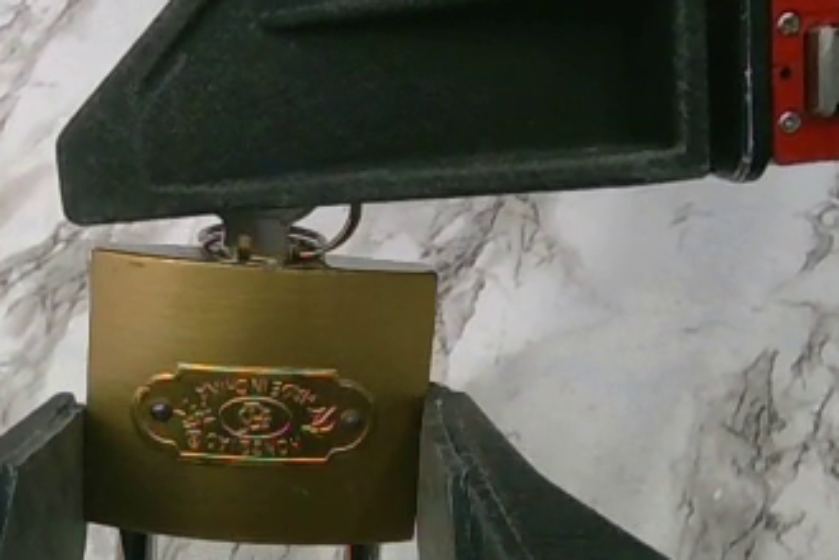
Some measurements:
**Question:** In a 1x2 grid whose cells are indexed by decreasing x, which cell contains the brass padlock, column 1 or column 0?
a. column 0 b. column 1
**Answer:** b. column 1

**Question:** To move the brass padlock farther from the frame's centre, would a left or right pan of the camera help?
a. left b. right
**Answer:** b. right

